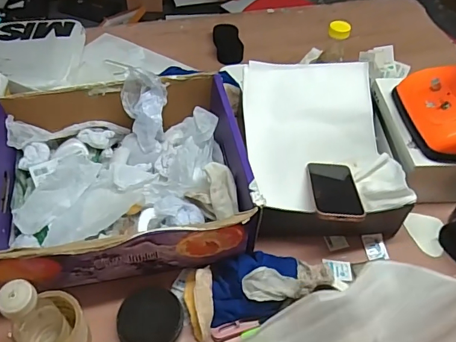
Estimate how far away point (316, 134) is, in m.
0.74
